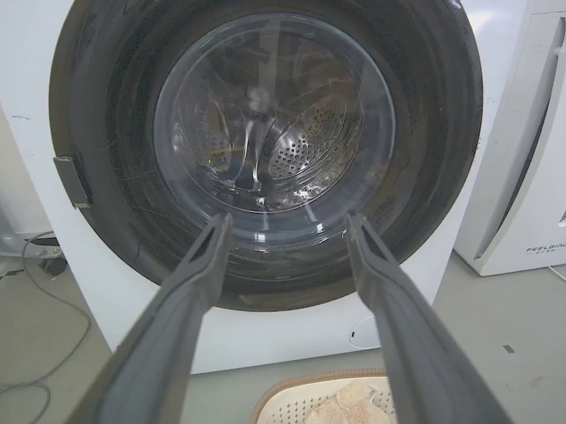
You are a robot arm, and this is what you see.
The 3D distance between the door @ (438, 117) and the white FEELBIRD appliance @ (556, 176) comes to 547 mm.
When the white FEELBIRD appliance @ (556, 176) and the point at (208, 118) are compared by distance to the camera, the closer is the point at (208, 118).
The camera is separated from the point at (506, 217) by 721 mm.
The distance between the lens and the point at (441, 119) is 339 mm.
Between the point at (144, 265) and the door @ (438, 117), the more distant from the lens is the point at (144, 265).
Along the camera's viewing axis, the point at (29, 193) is 902 mm out.
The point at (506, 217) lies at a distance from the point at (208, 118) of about 774 mm.
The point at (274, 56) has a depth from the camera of 334 mm.
